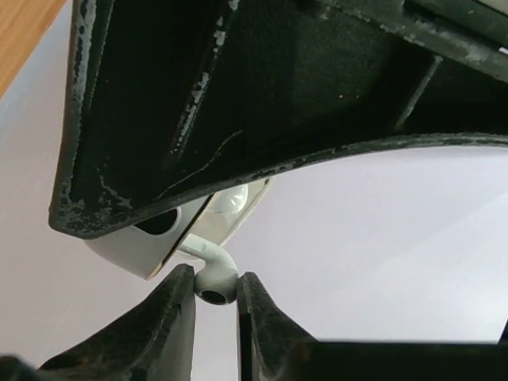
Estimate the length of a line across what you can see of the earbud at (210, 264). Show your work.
Actual size ≈ 2.3 cm
Edge pixels: (200, 236), (225, 304)
Size in the image = sqrt((225 - 200)^2 + (304 - 236)^2) = 72 px
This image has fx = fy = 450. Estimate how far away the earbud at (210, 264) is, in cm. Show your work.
Depth = focal length * actual size / size in the image = 450 * 2.3 / 72 = 14.4 cm
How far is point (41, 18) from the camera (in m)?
0.644
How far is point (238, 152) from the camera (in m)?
0.099
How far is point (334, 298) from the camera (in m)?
0.757
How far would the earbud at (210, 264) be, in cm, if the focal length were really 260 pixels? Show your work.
Depth = focal length * actual size / size in the image = 260 * 2.3 / 72 = 8.3 cm
